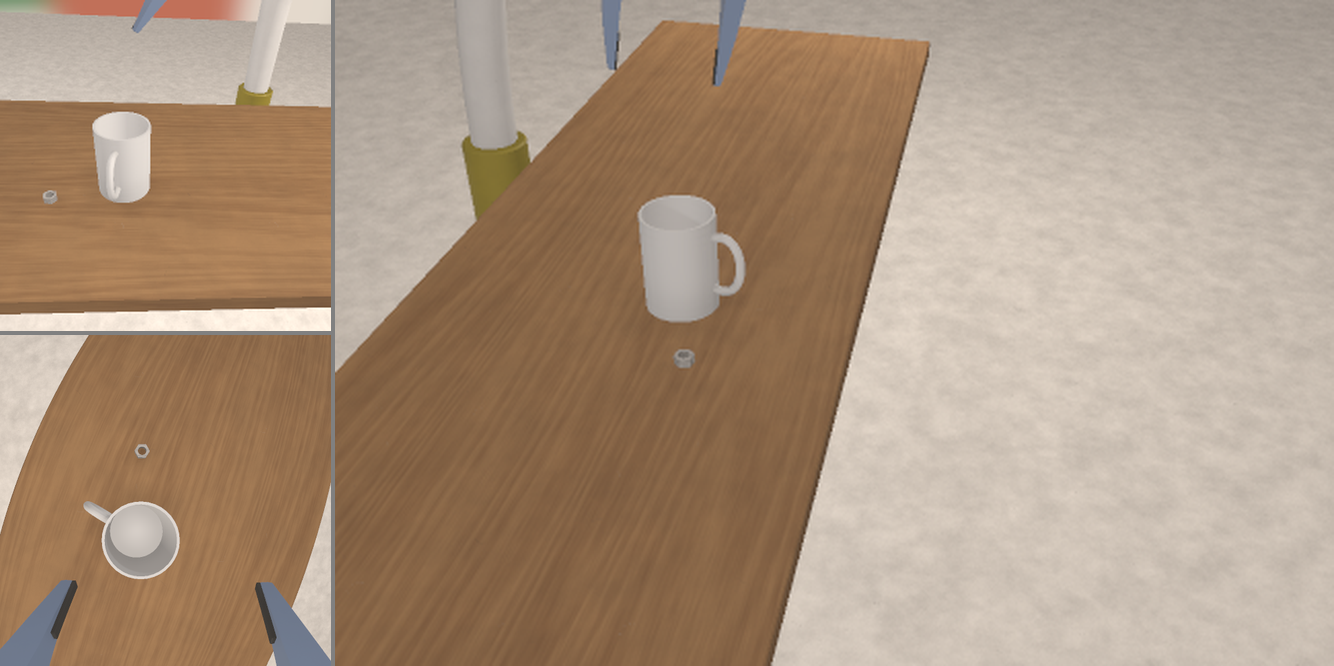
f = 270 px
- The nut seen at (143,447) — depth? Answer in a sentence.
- That's 15.5 inches.
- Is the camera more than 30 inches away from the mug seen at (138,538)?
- Nope
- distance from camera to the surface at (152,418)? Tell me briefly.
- Roughly 15.9 inches.
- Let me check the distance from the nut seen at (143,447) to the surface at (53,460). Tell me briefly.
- Around 5.4 inches, point to point.
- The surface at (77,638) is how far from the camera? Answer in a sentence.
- The surface at (77,638) sits about 14.9 inches away.
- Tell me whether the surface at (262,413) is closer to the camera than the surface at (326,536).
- Yep
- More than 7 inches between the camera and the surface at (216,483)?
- Yep
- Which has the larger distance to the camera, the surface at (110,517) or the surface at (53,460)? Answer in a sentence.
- It's the surface at (53,460).
